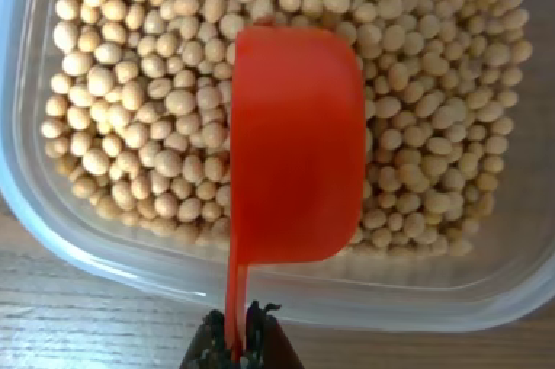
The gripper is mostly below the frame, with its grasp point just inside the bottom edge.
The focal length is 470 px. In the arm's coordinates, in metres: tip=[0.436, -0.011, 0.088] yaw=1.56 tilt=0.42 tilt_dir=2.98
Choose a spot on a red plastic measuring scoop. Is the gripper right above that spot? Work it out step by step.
Red plastic measuring scoop: pixel (298, 98)
Where the gripper would land: (209, 271)
Offset right in the picture ≈ 0.016 m
Offset up in the picture ≈ 0.055 m
Picture right, in the arm's axes = (cos(yaw), sin(yaw)) = (cos(1.56), sin(1.56)) = (0.011, 1.000)
Picture up, in the arm's axes = (-sin(yaw), cos(yaw)) = (-1.000, 0.011)
Move = offset right × picture right + offset up × picture up = 0.016 × (0.011, 1.000) + 0.055 × (-1.000, 0.011) = (-0.055, 0.017) m
New position = tip + move = (0.436, -0.011) + (-0.055, 0.017) = (0.381, 0.006) m
Distance to move = √((-0.055)² + 0.017²) = 0.058 m
Lined up (within 0.02 m)? 0.058 ≥ 0.02, so no
